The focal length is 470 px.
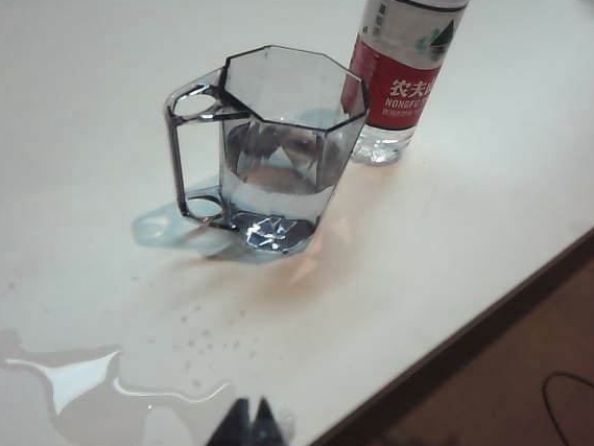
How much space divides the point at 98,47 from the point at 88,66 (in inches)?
1.41

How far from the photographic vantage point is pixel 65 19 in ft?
1.533

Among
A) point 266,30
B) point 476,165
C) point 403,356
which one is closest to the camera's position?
point 403,356

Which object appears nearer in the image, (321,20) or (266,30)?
(266,30)

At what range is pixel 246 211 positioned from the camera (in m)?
0.283

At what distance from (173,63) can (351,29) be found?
0.230 m

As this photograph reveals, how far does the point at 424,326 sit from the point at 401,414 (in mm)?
824

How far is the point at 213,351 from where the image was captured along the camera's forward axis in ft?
0.827

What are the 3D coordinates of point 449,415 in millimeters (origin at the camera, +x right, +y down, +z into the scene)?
(333, 420, 1037)

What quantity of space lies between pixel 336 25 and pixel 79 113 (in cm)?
32.8

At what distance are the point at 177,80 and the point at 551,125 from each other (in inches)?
14.67

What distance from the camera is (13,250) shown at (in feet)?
0.901

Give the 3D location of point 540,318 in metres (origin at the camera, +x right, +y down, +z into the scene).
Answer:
(0.656, 0.257, 1.282)

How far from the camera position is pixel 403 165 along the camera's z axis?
39.7 cm

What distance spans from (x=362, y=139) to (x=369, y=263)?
0.370 feet

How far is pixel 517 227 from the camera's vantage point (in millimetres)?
365

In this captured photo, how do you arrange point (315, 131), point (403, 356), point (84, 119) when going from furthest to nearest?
point (84, 119)
point (403, 356)
point (315, 131)

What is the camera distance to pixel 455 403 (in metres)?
1.058

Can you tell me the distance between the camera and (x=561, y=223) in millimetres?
379

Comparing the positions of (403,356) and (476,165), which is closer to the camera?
(403,356)

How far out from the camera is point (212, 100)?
0.417 m

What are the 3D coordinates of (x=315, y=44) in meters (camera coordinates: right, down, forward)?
(0.021, -0.197, 0.525)
